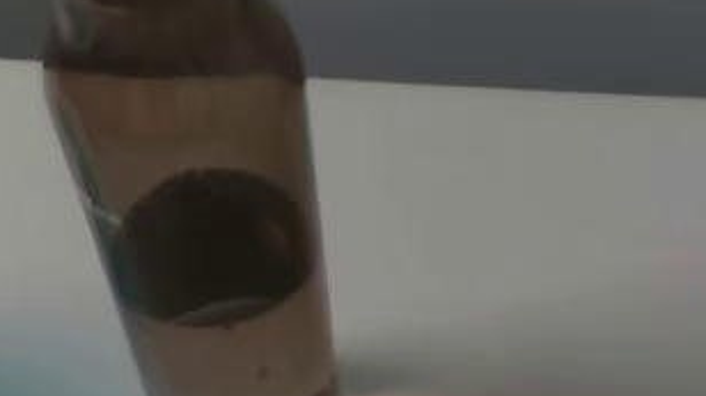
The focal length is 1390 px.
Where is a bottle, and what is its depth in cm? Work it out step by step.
Location: (177, 76)
Edges: (74, 176), (311, 152)
Apparent size = sqrt((311 - 74)**2 + (176 - 152)**2) = 238 px
True size ~ 5.9 cm
Depth = focal length * true size / apparent size = 1390 * 5.9 / 238 = 34.5 cm
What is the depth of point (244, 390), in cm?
40.7
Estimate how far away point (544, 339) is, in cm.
49.4
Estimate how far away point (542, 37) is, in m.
0.730
